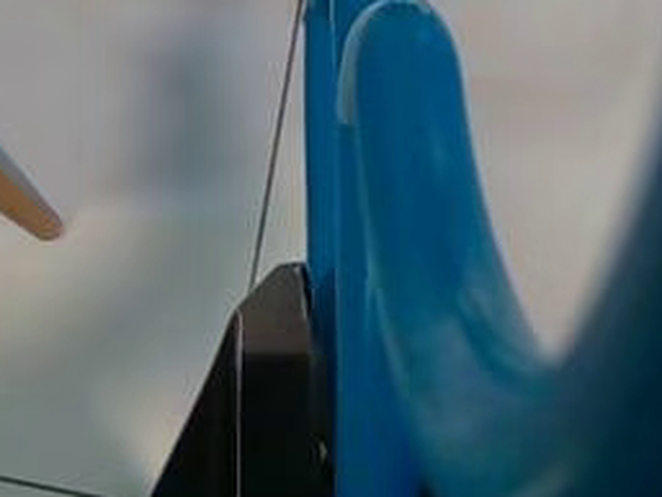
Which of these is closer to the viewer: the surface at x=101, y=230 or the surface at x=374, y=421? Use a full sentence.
Between the surface at x=101, y=230 and the surface at x=374, y=421, the one that comes first in depth is the surface at x=374, y=421.
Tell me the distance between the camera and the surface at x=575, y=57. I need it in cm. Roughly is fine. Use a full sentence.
From the lens, the surface at x=575, y=57 is about 72 cm away.
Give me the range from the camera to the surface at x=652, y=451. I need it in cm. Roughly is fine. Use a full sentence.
The depth at the surface at x=652, y=451 is 7 cm.
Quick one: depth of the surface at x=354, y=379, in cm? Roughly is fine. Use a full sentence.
From the viewpoint of this photo, the surface at x=354, y=379 is 7 cm away.
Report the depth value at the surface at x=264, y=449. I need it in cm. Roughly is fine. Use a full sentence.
The surface at x=264, y=449 lies at roughly 7 cm from the camera.
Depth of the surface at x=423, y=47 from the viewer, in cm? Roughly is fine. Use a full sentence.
The surface at x=423, y=47 appears at a camera distance of 7 cm.
